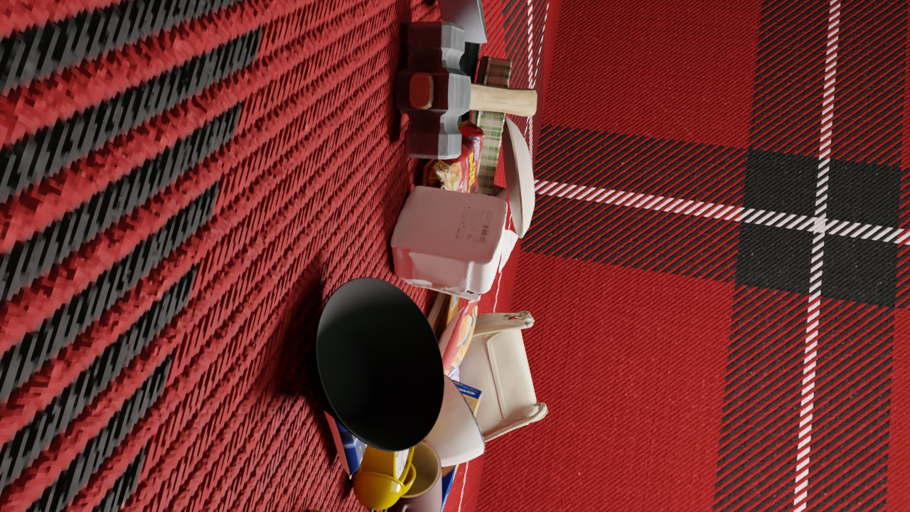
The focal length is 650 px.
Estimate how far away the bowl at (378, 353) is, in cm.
47.3
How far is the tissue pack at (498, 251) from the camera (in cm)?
110.6
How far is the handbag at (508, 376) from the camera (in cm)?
117.6
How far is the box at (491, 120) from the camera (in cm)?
94.1
